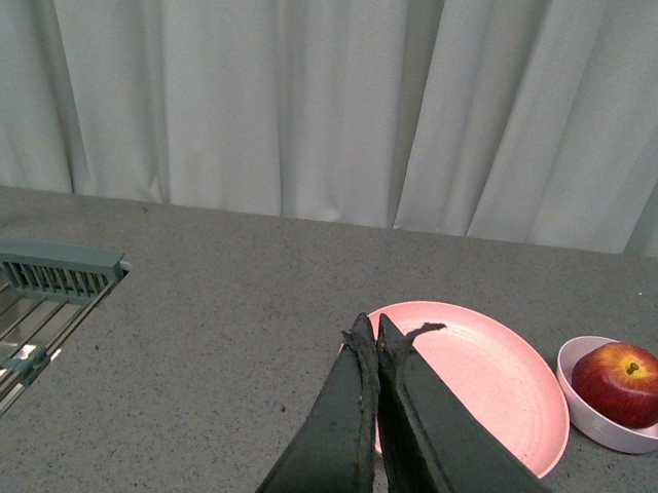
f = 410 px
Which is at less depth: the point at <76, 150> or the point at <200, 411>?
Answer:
The point at <200, 411> is nearer.
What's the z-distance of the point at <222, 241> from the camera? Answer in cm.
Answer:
Approximately 66 centimetres.
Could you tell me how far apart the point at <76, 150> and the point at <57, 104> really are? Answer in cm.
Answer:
Roughly 8 centimetres in a straight line.
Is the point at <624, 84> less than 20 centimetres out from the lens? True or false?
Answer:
false
